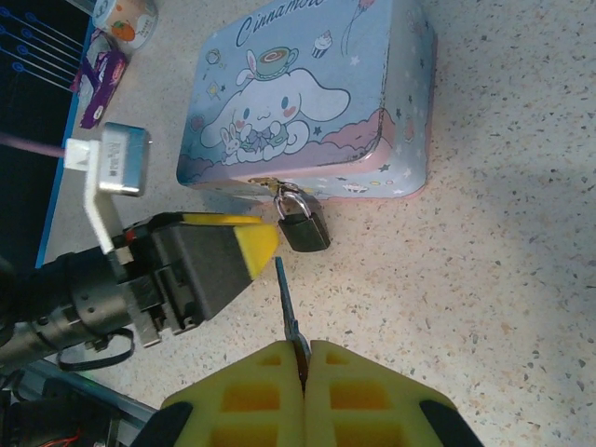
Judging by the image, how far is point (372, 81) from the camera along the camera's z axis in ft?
0.61

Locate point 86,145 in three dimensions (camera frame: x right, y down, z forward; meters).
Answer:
(-0.126, -0.048, 0.213)

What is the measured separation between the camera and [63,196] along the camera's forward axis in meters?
0.64

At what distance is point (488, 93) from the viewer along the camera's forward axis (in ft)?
0.73

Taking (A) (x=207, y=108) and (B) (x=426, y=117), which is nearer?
(B) (x=426, y=117)

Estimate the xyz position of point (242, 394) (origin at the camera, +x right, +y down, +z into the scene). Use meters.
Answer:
(-0.011, 0.033, 0.072)

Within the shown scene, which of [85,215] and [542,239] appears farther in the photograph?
[85,215]

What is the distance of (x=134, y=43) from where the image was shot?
554 millimetres

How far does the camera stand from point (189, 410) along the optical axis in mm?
62

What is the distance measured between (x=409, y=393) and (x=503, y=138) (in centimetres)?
19.5

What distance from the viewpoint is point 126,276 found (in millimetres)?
202

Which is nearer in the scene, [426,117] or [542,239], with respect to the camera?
[542,239]

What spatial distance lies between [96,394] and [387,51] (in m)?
0.47

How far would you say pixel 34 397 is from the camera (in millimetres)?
511

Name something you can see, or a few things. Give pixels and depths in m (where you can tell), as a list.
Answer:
- table [503,280]: 0.196 m
- padlock [304,229]: 0.256 m
- tin box [307,94]: 0.214 m
- key [286,307]

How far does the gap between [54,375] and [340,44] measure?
0.56 metres

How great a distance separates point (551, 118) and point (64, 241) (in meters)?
0.67

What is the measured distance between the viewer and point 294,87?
8.71 inches
